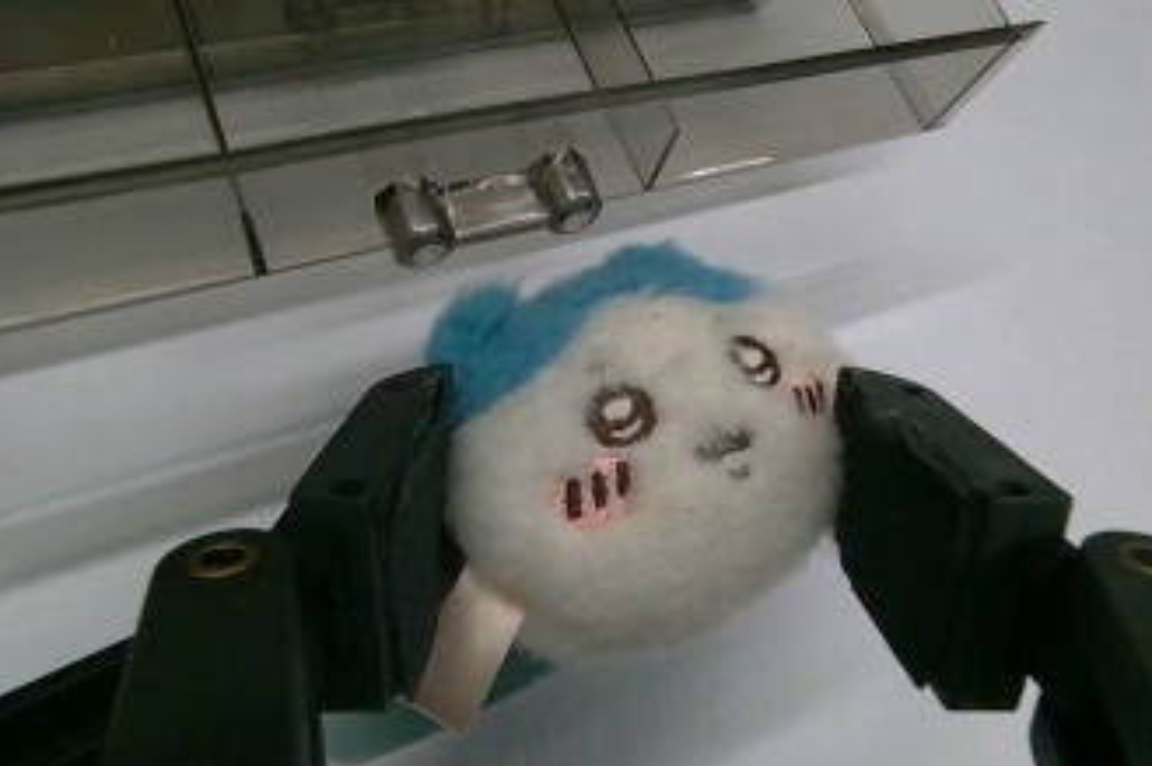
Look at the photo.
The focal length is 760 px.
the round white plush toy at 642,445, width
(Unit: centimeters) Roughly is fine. 4 cm.
